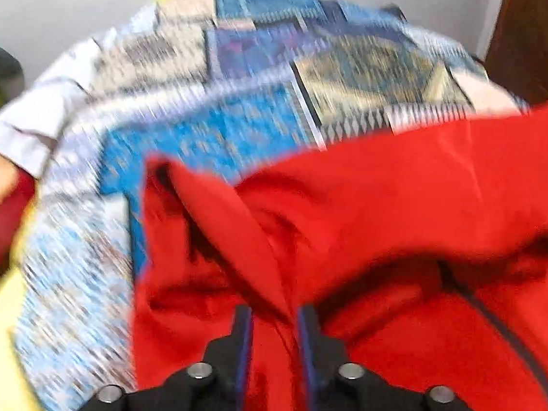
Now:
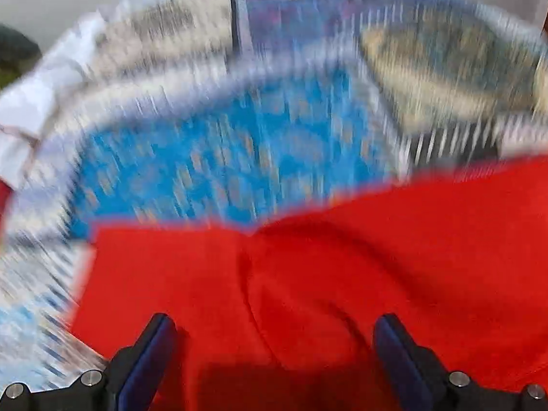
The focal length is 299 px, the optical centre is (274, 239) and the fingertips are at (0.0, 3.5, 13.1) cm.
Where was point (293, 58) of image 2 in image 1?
[250, 80]
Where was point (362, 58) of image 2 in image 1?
[296, 78]
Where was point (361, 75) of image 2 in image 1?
[294, 89]
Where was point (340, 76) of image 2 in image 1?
[281, 91]
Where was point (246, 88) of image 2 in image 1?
[217, 101]
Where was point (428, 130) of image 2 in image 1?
[340, 120]
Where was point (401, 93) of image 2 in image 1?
[322, 97]
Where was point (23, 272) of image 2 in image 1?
[66, 211]
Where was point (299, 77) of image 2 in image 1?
[253, 93]
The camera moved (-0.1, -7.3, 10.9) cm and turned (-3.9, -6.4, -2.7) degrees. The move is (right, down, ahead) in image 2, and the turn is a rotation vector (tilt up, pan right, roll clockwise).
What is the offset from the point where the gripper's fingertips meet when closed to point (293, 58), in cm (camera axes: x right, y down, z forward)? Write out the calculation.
Match in image 1: (250, 80)
Lens distortion: too large to triangulate
Depth by eye ≈ 23.5 cm
Right of the camera ≈ 1.7 cm
Down from the camera ≈ -16.4 cm
From the fingertips = (right, down, depth) - fingertips = (1.7, -16.4, 23.5) - (0.0, 3.5, 13.1) = (1.7, -19.9, 10.4) cm
Between the fingers? no
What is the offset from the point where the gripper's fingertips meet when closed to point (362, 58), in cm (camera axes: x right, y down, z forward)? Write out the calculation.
Match in image 1: (296, 78)
Lens distortion: too large to triangulate
Depth by eye ≈ 21.9 cm
Right of the camera ≈ 7.6 cm
Down from the camera ≈ -15.8 cm
From the fingertips = (right, down, depth) - fingertips = (7.6, -15.8, 21.9) - (0.0, 3.5, 13.1) = (7.6, -19.3, 8.8) cm
Between the fingers? no
